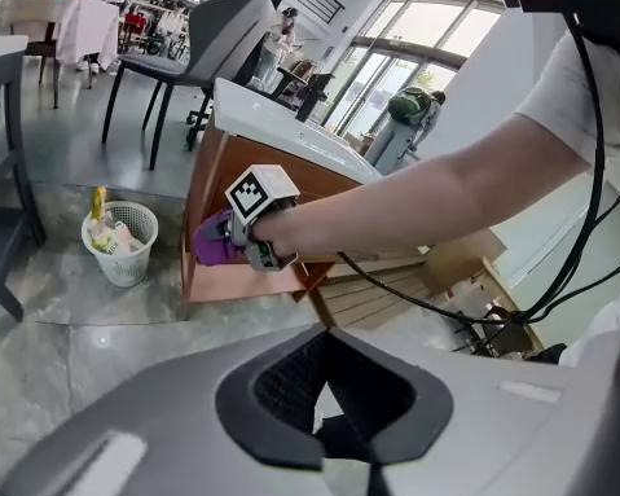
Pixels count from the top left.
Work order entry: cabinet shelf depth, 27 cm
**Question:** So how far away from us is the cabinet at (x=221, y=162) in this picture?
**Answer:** Approximately 12.5 inches.

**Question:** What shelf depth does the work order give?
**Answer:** The work order gives a shelf depth of 27 cm.

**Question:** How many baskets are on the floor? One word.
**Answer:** One

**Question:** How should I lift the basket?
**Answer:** By the rim, keeping it upright.

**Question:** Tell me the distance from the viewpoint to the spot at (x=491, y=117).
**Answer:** Approximately 63.6 inches.

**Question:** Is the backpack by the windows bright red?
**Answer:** No, it's green.

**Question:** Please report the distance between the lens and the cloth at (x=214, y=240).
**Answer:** Approximately 13.9 inches.

